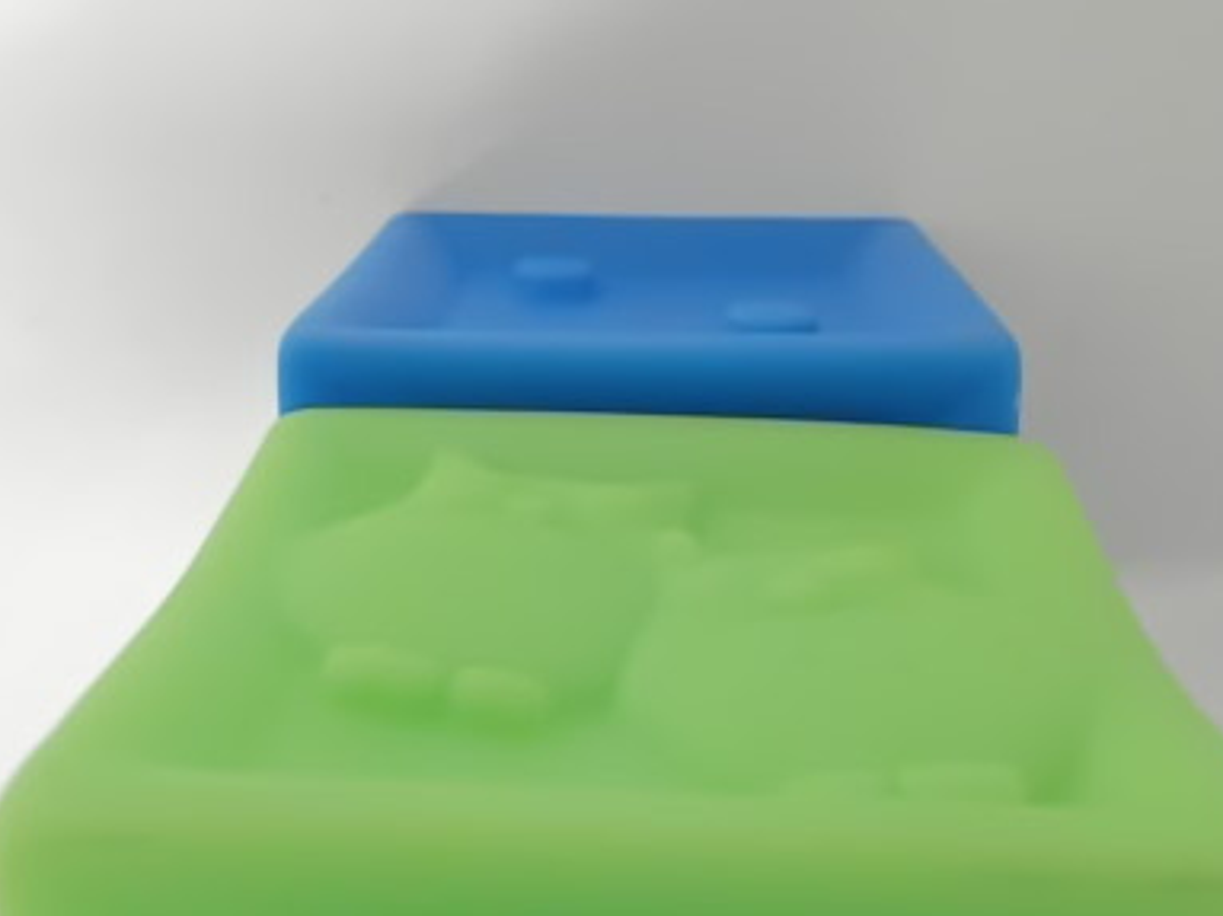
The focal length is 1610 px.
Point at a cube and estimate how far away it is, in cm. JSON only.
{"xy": [838, 320], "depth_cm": 12.4}
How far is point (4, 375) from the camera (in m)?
0.17
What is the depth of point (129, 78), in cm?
15.9
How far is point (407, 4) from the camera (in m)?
0.16
